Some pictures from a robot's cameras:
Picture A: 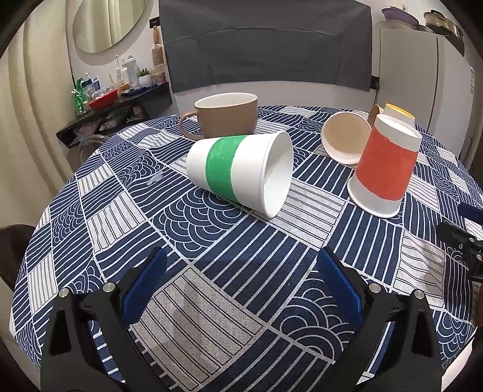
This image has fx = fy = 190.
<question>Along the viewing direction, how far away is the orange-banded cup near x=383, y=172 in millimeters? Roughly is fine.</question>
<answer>Looks like 135 mm.</answer>
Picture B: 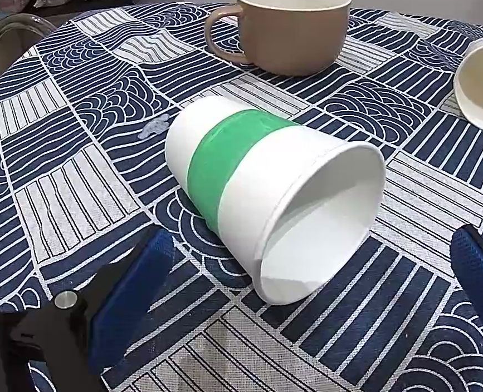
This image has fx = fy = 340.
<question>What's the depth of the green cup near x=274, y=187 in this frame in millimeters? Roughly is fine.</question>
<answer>Roughly 110 mm.</answer>
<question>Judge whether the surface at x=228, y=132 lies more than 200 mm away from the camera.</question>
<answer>No</answer>
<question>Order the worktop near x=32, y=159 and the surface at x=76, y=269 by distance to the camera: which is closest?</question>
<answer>The surface at x=76, y=269 is nearer.</answer>
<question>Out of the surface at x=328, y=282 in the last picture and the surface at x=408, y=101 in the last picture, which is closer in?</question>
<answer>That's the surface at x=328, y=282 in the last picture.</answer>
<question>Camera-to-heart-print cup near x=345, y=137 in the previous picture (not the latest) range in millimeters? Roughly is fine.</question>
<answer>225 mm.</answer>
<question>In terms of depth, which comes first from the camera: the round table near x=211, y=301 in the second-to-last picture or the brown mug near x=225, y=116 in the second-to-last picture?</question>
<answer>Closer: the round table</answer>
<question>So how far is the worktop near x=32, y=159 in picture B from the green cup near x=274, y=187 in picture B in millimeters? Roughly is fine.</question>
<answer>The distance is about 205 mm.</answer>
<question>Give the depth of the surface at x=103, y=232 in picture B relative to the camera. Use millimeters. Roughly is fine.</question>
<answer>The depth is 181 mm.</answer>
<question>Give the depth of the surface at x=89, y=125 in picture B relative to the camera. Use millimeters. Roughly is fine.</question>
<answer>Depth: 248 mm.</answer>
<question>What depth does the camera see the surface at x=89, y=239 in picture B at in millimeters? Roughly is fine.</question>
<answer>Depth: 178 mm.</answer>
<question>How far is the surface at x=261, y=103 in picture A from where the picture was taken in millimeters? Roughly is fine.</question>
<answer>915 mm or so.</answer>
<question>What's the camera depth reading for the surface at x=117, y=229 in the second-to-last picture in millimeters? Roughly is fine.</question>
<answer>Maybe 170 mm.</answer>
